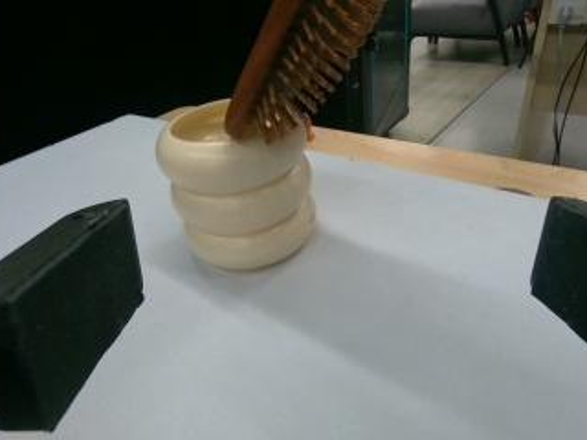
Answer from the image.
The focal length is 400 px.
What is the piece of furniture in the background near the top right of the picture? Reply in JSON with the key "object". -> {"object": "chair"}
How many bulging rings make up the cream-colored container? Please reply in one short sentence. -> The container is made up of three bulging rings.
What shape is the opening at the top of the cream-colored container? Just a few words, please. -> Round, like a ring
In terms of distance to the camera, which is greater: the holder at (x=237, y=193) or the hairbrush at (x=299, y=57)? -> the holder
